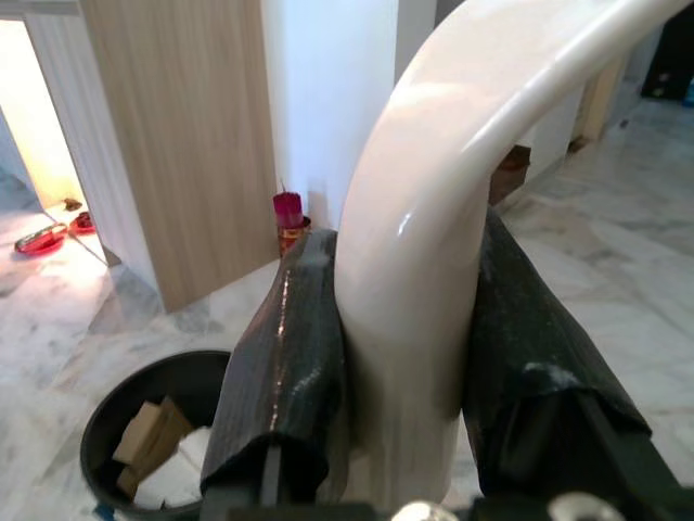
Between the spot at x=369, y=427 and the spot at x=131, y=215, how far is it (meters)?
1.181 meters
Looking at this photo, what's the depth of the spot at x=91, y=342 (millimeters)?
Roughly 1153 millimeters.
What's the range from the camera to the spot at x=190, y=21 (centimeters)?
I'd say 98.0 centimeters.
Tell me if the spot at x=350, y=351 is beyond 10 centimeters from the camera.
No
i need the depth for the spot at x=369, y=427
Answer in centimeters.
Estimated at 7.1 centimeters.
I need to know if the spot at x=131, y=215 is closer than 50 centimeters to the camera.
No
